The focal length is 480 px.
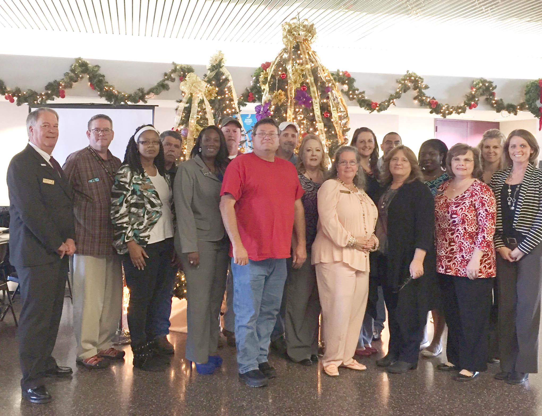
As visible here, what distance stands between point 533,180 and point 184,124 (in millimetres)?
3170

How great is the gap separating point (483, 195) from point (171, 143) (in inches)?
91.9

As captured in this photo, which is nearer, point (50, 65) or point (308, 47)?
point (308, 47)

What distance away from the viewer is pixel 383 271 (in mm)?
3348

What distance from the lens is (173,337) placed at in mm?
3986

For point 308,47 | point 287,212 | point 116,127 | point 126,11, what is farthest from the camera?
point 116,127

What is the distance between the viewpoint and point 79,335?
3.23 meters

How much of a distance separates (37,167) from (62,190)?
20 cm

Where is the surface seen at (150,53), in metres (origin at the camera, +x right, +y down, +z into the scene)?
(-1.78, -2.29, 7.09)

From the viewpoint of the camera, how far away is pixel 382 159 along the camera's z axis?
414 centimetres

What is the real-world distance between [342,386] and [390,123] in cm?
788

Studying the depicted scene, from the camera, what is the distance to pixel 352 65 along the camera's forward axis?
780 centimetres

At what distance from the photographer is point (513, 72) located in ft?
27.6

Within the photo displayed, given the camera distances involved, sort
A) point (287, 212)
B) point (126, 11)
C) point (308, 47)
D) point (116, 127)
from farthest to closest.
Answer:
1. point (116, 127)
2. point (126, 11)
3. point (308, 47)
4. point (287, 212)

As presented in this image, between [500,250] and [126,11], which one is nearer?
[500,250]

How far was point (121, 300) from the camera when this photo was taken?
11.3 ft

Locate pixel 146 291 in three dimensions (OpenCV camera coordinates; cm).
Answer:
(-82, 55, 313)

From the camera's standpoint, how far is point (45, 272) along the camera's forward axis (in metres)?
2.77

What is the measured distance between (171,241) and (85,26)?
4482mm

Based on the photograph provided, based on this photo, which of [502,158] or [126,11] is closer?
[502,158]

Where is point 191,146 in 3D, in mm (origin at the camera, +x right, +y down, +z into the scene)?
(-779, -600, 4664)

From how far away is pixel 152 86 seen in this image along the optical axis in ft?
23.0

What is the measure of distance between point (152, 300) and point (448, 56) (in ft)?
22.5
